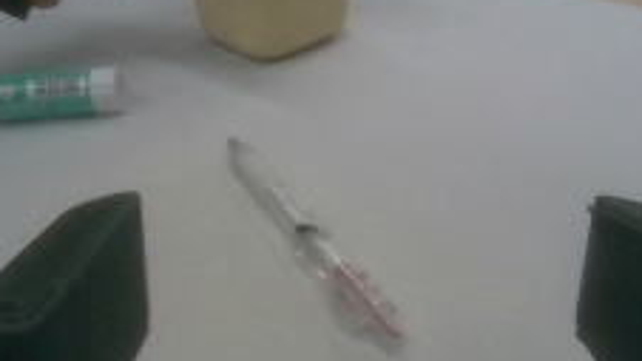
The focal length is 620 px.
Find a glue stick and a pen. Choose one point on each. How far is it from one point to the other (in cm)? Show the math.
Glue stick: at (75, 92), depth ≈ 33.9 cm
Pen: at (359, 294), depth ≈ 22.1 cm
Gap across the image ≈ 17.2 cm
Depth gap = 33.9 - 22.1 = 11.8 cm
Total distance = √(gap across the image² + depth gap²) = √(17.2² + 11.8²) = 20.9 cm
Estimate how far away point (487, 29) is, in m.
0.414
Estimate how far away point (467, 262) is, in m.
0.233
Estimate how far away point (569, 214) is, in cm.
25.2
